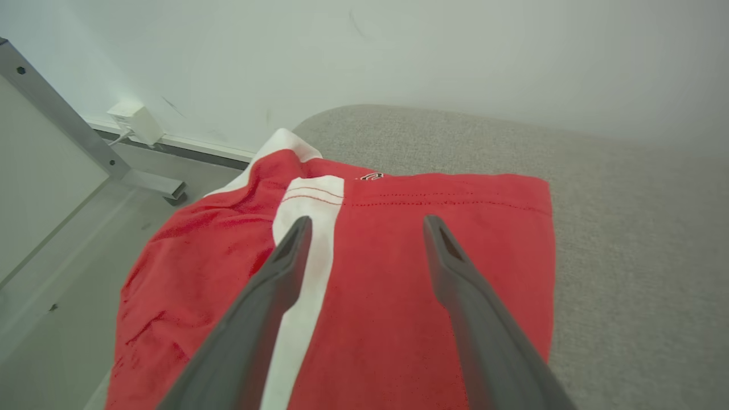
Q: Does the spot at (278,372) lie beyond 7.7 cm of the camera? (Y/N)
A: Y
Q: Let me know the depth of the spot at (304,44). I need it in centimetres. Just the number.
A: 39.6
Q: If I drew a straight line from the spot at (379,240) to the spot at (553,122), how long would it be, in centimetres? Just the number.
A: 35.2
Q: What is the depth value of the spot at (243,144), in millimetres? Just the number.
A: 605
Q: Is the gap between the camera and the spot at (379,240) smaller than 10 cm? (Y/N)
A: N
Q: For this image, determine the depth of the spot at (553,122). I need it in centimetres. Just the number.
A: 36.3
